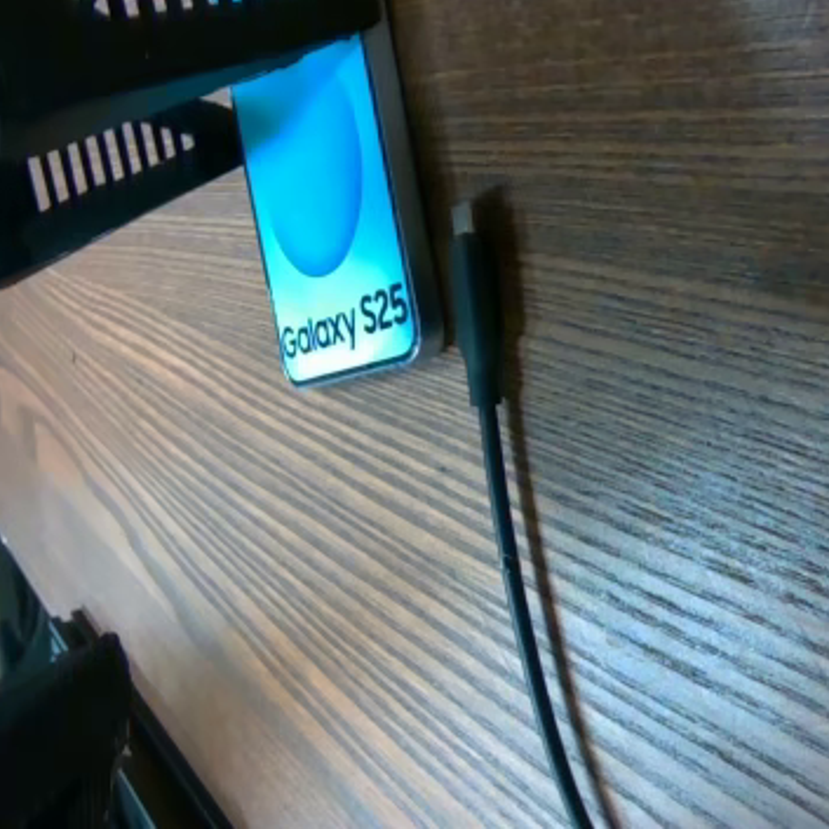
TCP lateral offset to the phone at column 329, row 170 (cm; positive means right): -3.9
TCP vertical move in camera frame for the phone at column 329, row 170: up
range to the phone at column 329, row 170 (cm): 17.4
